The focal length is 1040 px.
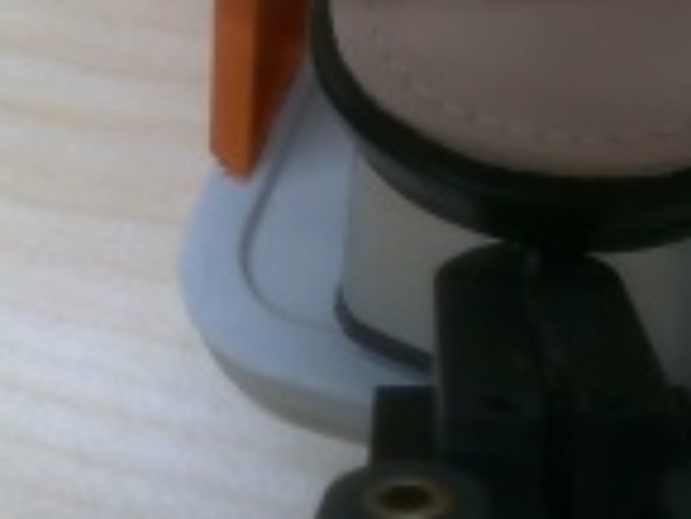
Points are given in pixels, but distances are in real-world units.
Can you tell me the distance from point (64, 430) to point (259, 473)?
3.1cm

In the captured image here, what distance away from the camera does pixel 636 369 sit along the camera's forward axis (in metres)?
0.08

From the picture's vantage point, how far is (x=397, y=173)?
0.08 meters

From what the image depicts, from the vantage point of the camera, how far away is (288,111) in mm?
162

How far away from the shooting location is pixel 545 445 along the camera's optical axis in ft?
0.25

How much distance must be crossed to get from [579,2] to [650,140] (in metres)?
0.01

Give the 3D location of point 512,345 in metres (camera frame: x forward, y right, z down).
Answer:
(0.085, 0.014, 0.007)

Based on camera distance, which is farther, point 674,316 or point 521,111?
point 674,316

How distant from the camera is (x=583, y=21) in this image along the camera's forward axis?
0.266ft

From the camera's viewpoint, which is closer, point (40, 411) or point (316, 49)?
point (316, 49)

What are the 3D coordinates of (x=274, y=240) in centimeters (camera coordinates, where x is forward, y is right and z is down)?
(15.3, -1.0, -0.3)

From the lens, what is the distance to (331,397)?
141mm

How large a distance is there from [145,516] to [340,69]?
89 millimetres

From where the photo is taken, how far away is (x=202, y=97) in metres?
0.18

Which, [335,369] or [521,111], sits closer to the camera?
[521,111]

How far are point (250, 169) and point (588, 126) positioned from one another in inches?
3.42

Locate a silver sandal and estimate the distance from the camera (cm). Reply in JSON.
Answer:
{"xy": [559, 45], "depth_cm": 8.0}

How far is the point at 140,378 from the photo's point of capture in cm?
15.9
